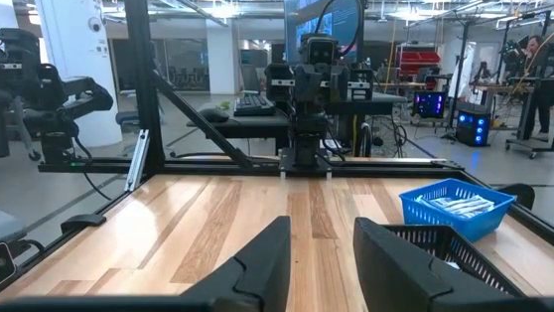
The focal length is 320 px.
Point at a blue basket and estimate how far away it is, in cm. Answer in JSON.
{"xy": [476, 227], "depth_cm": 44.7}
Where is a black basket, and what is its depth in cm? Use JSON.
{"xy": [436, 238], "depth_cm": 41.7}
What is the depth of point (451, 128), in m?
4.201
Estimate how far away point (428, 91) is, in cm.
398.7
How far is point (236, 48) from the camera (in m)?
4.048
